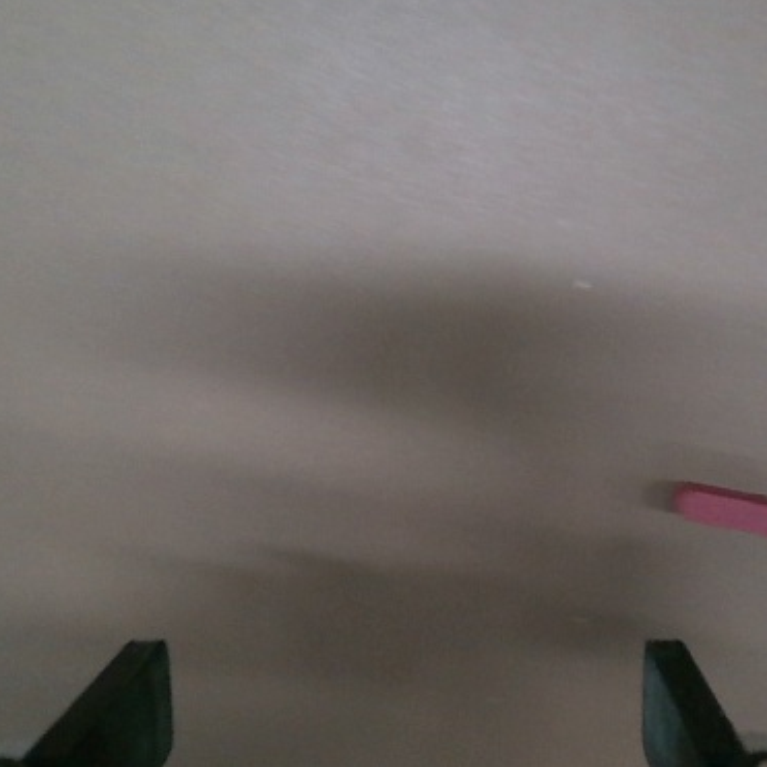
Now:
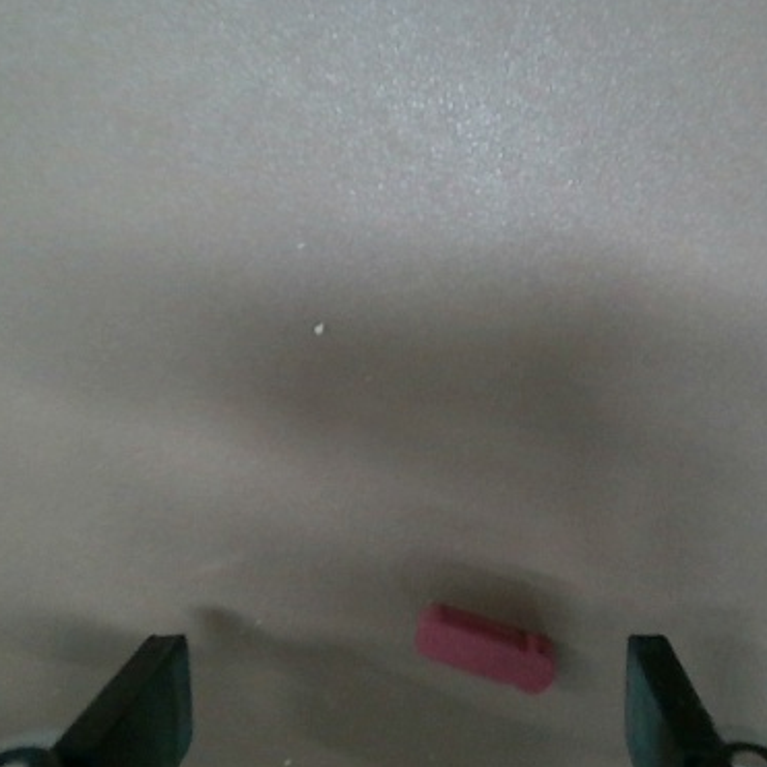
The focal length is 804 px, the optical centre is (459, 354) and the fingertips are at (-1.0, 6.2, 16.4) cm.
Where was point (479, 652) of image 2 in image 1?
[727, 512]
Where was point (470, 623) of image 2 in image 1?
[716, 493]
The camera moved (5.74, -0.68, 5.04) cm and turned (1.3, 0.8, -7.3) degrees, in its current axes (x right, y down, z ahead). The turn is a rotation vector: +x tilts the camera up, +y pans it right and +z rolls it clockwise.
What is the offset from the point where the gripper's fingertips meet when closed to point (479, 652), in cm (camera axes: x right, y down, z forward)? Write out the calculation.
Match in image 1: (727, 512)
Lens distortion: small
With the camera's turn undone = (727, 512) rotated by (-1.3, -0.8, 7.3) degrees = (693, 562)
Disparity in x = 693 - 479 = 214 px
Pixels from centre = 693 - 459 = 234 px
Depth = (focal length · move right - pixels from centre · move ahead) / disparity = (804 · 5.74 - 234 · 5.04) / 214 = (4614.96 - 1179.36) / 214 = 3435.6 / 214 = 16.1 cm
Right of the camera = (x - centre x) · depth / focal length = (479 - 459) · 16.1 / 804 = 0.4 cm
Down from the camera = (y - centre y) · depth / focal length = (652 - 354) · 16.1 / 804 = 6.0 cm
Offset = (right, down, depth) - fingertips = (0.4, 6.0, 16.1) - (-1.0, 6.2, 16.4) = (1.4, -0.2, -0.3) cm
Between the fingers? yes
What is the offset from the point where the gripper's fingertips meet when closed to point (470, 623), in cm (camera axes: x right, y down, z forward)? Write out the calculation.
Match in image 1: (716, 493)
Lens distortion: small
With the camera's turn undone = (716, 493) rotated by (-1.3, -0.8, 7.3) degrees = (684, 542)
Disparity in x = 684 - 470 = 214 px
Pixels from centre = 684 - 459 = 225 px
Depth = (focal length · move right - pixels from centre · move ahead) / disparity = (804 · 5.74 - 225 · 5.04) / 214 = (4614.96 - 1134) / 214 = 3480.96 / 214 = 16.3 cm
Right of the camera = (x - centre x) · depth / focal length = (470 - 459) · 16.3 / 804 = 0.2 cm
Down from the camera = (y - centre y) · depth / focal length = (623 - 354) · 16.3 / 804 = 5.5 cm
Offset = (right, down, depth) - fingertips = (0.2, 5.5, 16.3) - (-1.0, 6.2, 16.4) = (1.2, -0.7, -0.1) cm
Between the fingers? yes
